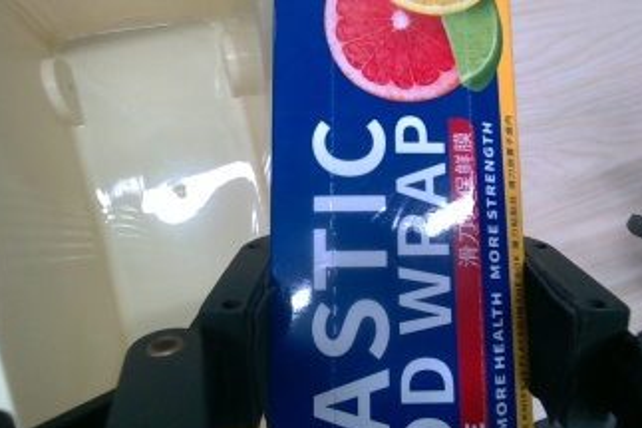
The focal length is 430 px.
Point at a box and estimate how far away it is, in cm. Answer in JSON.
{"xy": [390, 299], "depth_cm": 8.5}
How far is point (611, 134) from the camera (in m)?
0.456
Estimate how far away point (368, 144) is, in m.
0.089
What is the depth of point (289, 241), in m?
0.086
